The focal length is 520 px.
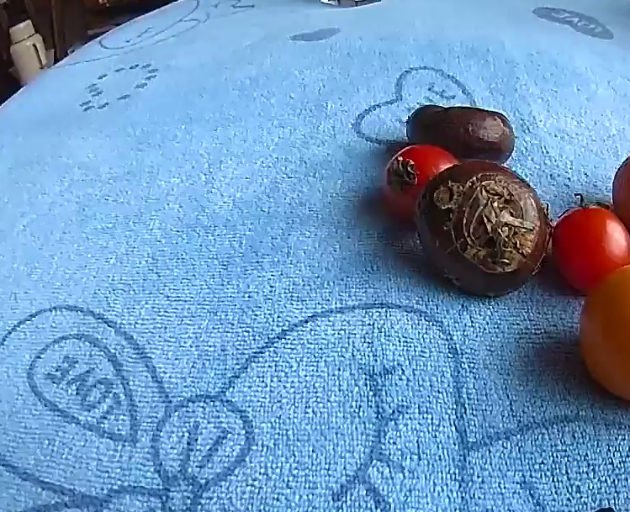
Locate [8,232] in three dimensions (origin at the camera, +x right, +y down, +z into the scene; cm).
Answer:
(-13.4, -1.7, 20.0)

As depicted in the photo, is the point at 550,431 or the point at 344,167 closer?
the point at 550,431

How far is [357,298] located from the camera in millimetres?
152

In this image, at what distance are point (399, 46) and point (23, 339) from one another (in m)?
0.258

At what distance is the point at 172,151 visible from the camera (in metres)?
0.228

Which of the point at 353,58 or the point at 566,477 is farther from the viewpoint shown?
the point at 353,58

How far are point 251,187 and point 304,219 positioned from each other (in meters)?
0.033

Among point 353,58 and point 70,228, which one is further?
point 353,58

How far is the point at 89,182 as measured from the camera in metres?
0.219

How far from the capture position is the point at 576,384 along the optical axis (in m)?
0.121

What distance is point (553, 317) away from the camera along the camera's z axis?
0.458 ft

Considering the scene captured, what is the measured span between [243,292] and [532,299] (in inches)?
3.47

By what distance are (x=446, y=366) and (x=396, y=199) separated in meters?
0.061

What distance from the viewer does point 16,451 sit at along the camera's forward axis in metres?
0.120

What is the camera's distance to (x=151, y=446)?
12.0cm

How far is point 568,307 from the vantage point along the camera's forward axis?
142 mm

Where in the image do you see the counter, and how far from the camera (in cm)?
(203, 287), 16.2 cm

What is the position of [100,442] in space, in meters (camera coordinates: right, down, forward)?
(-0.058, 0.046, 0.122)
